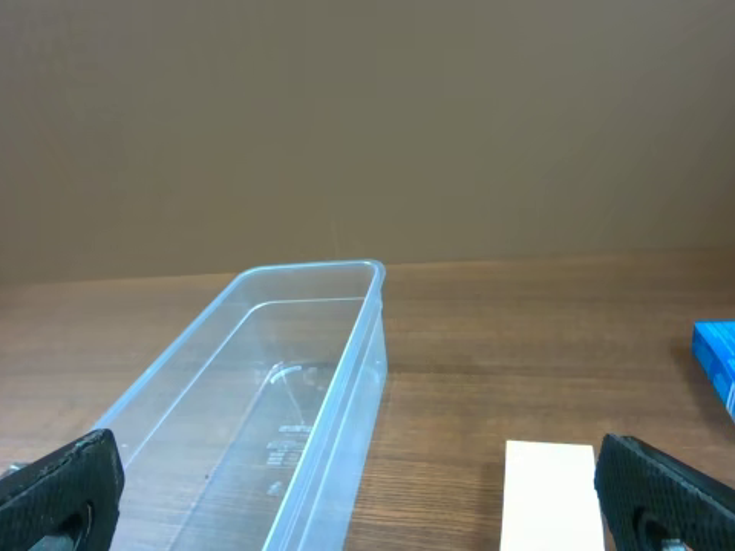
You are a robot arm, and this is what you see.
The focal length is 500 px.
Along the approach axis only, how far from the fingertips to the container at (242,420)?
Approx. 24.7 centimetres.
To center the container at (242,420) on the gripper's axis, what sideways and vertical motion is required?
10.8 centimetres left and 20.7 centimetres down.
